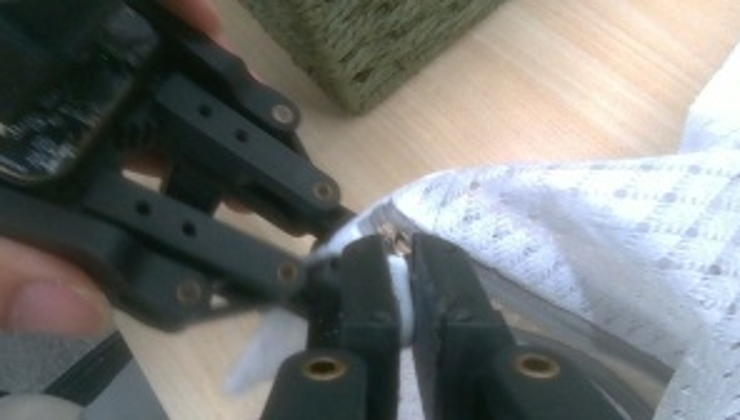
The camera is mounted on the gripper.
**Is the point at (x=628, y=123) or is the point at (x=241, y=243) the farther one from the camera?**
the point at (x=628, y=123)

**What's the depth of the point at (x=126, y=218) in this frame? [mm]**
92 mm

**Is the point at (x=321, y=16) further back in the scene than the point at (x=8, y=118)? Yes or no?**
yes

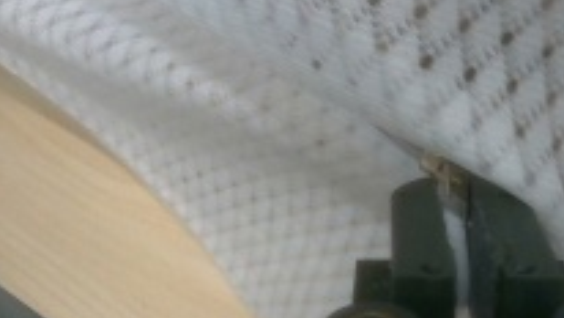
**Is the point at (x=127, y=31) or is the point at (x=31, y=127) the farther one from the camera?**
the point at (x=31, y=127)

**What's the depth of the point at (x=302, y=261) in this frame? [mm]**
163 mm

**Is the point at (x=269, y=300) further back in the scene than the point at (x=26, y=100)? Yes or no?**
no

